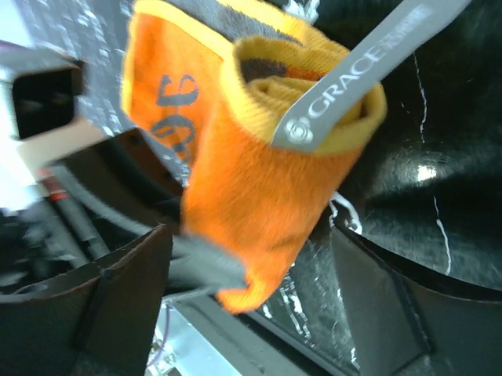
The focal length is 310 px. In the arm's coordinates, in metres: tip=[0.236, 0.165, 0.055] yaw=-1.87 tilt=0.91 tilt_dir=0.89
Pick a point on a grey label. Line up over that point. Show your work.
Grey label: pixel (417, 19)
Going straight down, the gripper lands at: (312, 197)
Gap right in the image ≈ 0.039 m
Gap up in the image ≈ 0.091 m
Image right, in the arm's axes = (cos(yaw), sin(yaw)) = (cos(-1.87), sin(-1.87)) = (-0.295, -0.956)
Image up, in the arm's axes = (-sin(yaw), cos(yaw)) = (0.956, -0.295)
Move = gap right · image right + gap up · image up = 0.039 · (-0.295, -0.956) + 0.091 · (0.956, -0.295) = (0.075, -0.064) m
Goal = tip + move = (0.236, 0.165) + (0.075, -0.064) = (0.311, 0.101) m
Distance to move = √(0.075² + (-0.064)²) = 0.099 m
Lined up to begin with (within 0.02 m)? 0.099 ≥ 0.02, so no
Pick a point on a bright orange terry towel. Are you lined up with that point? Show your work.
Bright orange terry towel: pixel (248, 54)
Going straight down, the gripper lands at: (312, 197)
Gap right in the image ≈ -0.005 m
Gap up in the image ≈ 0.079 m
Image right, in the arm's axes = (cos(yaw), sin(yaw)) = (cos(-1.87), sin(-1.87)) = (-0.295, -0.956)
Image up, in the arm's axes = (-sin(yaw), cos(yaw)) = (0.956, -0.295)
Move = gap right · image right + gap up · image up = -0.005 · (-0.295, -0.956) + 0.079 · (0.956, -0.295) = (0.077, -0.019) m
Goal = tip + move = (0.236, 0.165) + (0.077, -0.019) = (0.313, 0.146) m
Distance to move = √(0.077² + (-0.019)²) = 0.079 m
Lined up (within 0.02 m)? 0.079 ≥ 0.02, so no
